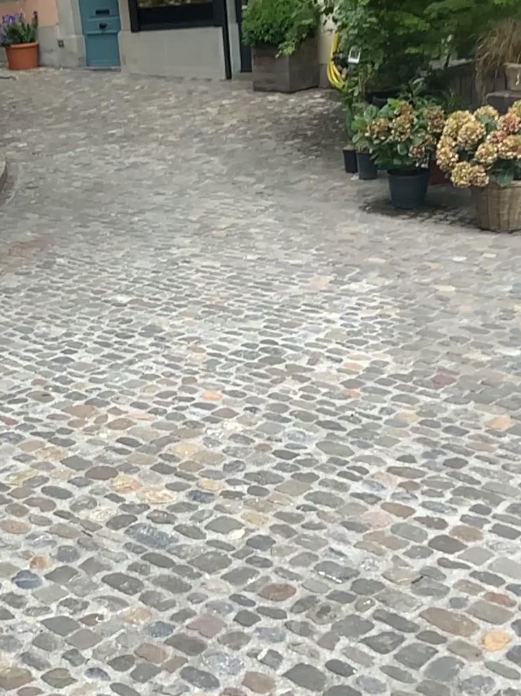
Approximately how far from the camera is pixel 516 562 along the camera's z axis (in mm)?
3127

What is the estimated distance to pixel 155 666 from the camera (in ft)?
8.79

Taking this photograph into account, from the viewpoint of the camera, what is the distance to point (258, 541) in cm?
329

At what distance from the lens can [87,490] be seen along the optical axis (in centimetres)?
365

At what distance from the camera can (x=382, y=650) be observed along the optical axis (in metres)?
2.73

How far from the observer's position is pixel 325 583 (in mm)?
3052

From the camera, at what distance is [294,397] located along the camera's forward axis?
442 centimetres

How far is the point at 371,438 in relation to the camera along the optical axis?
158 inches

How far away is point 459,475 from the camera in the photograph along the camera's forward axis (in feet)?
12.1
